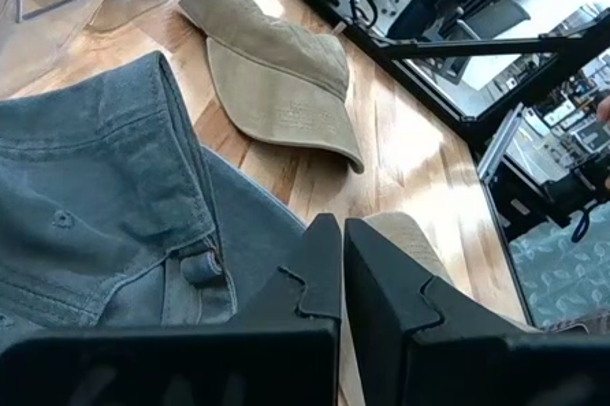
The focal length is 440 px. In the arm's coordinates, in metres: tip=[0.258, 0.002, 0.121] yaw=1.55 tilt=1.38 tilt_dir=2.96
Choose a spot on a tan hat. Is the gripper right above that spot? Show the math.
Tan hat: pixel (279, 64)
Where the gripper would land: below the picture
Gap right in the picture ≈ 0.017 m
Gap up in the picture ≈ 0.320 m
Picture right, in the arm's axes = (cos(yaw), sin(yaw)) = (cos(1.55), sin(1.55)) = (0.021, 1.000)
Picture up, in the arm's axes = (-sin(yaw), cos(yaw)) = (-1.000, 0.021)
Move = gap right * picture right + gap up * picture up = 0.017 * (0.021, 1.000) + 0.320 * (-1.000, 0.021) = (-0.320, 0.024) m
Goal = tip + move = (0.258, 0.002) + (-0.320, 0.024) = (-0.062, 0.026) m
Length of the move = sqrt((-0.320)^2 + 0.024^2) = 0.321 m
Lined up (within 0.02 m)? 0.321 >= 0.02, so no
